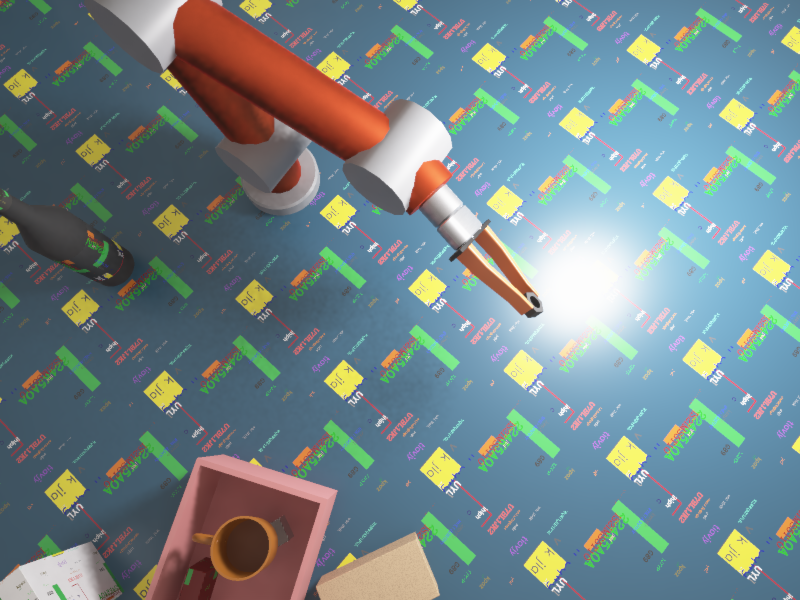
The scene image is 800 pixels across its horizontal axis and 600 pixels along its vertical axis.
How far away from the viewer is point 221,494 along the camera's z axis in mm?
892

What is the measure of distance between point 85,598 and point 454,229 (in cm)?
73.7

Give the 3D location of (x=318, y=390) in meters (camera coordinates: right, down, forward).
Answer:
(-0.139, 0.155, 0.933)

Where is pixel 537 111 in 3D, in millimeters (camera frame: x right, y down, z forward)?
(266, -365, 1056)

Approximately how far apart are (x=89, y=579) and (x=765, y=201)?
4.264ft

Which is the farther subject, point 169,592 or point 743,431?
point 743,431

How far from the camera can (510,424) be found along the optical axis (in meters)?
0.918

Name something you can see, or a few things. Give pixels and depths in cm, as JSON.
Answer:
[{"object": "mug", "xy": [241, 547], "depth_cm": 82.4}]

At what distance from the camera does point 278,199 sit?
979 millimetres

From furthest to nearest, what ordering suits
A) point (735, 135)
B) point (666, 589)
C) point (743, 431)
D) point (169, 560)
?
1. point (735, 135)
2. point (743, 431)
3. point (666, 589)
4. point (169, 560)

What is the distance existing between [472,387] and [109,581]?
648 mm

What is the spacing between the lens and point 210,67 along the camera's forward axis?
0.676 m

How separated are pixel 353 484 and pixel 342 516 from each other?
0.171 feet

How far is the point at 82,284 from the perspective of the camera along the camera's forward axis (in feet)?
3.217

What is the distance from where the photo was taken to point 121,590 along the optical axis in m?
0.856

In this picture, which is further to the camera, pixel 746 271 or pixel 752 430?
pixel 746 271

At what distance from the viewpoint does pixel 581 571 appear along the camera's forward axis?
2.833 feet

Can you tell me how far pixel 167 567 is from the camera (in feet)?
2.547
